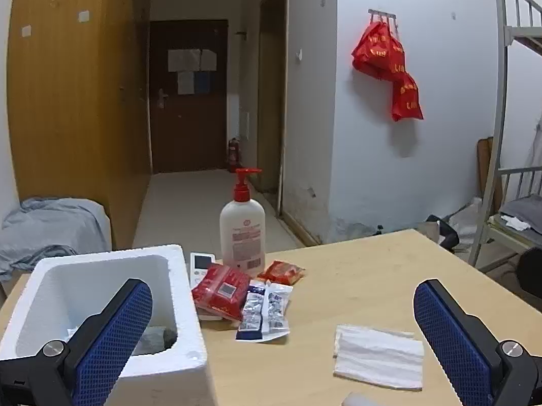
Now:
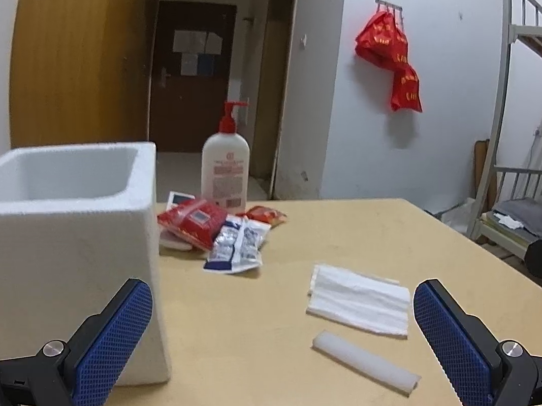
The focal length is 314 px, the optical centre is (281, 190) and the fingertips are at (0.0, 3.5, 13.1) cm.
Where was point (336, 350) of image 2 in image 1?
out of view
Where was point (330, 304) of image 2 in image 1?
[354, 365]
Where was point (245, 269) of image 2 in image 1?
[275, 338]
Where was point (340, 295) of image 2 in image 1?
[362, 356]
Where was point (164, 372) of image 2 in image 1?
out of view
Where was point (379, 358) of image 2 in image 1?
out of view
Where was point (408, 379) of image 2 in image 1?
out of view
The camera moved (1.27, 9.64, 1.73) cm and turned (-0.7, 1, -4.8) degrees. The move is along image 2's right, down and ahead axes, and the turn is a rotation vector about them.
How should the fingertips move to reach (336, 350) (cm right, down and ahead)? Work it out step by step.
Match in image 1: out of view, so can't triangulate
Depth by eye ≈ 26.5 cm
Right of the camera ≈ 5.1 cm
Down from the camera ≈ 15.0 cm
From the fingertips = (right, down, depth) − fingertips = (5.1, 15.0, 26.5) − (0.0, 3.5, 13.1) = (5.1, 11.5, 13.4) cm
Is that point where the fingertips would close? no
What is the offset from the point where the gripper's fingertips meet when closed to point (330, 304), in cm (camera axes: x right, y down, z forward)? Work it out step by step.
Match in image 1: (354, 365)
Lens distortion: too large to triangulate
Depth by eye ≈ 33.5 cm
Right of the camera ≈ 5.5 cm
Down from the camera ≈ 12.8 cm
From the fingertips = (right, down, depth) − fingertips = (5.5, 12.8, 33.5) − (0.0, 3.5, 13.1) = (5.5, 9.3, 20.4) cm
Is that point where the fingertips would close? no
